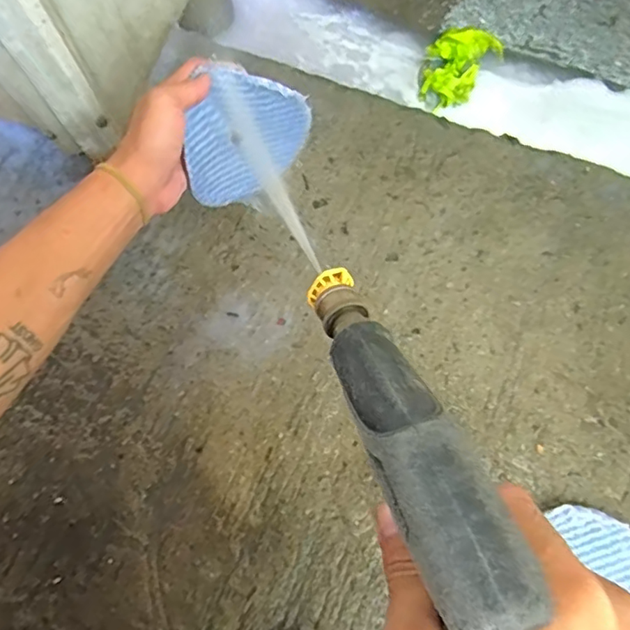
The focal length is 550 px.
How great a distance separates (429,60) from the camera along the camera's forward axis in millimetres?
755

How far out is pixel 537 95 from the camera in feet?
2.49

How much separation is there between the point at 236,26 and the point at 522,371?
593 mm

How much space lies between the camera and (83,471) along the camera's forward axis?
1.764ft

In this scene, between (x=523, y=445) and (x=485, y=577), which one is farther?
(x=523, y=445)

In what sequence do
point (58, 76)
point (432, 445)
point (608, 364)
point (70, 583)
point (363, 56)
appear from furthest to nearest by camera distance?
point (363, 56)
point (608, 364)
point (70, 583)
point (58, 76)
point (432, 445)

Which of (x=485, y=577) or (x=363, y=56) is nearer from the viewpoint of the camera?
(x=485, y=577)

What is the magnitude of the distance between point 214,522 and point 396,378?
39.5 cm

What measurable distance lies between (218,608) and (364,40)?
725 millimetres

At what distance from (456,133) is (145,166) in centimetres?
37.9

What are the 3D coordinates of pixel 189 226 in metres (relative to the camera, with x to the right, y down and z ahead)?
(-0.138, -0.098, 0.602)

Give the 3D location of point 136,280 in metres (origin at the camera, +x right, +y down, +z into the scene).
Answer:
(-0.191, -0.037, 0.585)

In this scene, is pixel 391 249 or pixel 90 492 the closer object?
pixel 90 492

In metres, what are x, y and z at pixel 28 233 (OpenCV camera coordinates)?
(-0.192, -0.055, 0.367)

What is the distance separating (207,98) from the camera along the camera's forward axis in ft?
1.52

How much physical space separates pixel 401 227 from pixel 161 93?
0.30 meters

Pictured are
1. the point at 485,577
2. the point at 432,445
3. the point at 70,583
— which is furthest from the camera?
the point at 70,583

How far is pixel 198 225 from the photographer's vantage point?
60.3 centimetres

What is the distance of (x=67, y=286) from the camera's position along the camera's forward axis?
1.235 feet

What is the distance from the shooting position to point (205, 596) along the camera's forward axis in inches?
20.50

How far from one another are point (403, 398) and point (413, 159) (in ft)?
1.57

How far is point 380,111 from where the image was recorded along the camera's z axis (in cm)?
63.8

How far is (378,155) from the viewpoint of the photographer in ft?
2.05
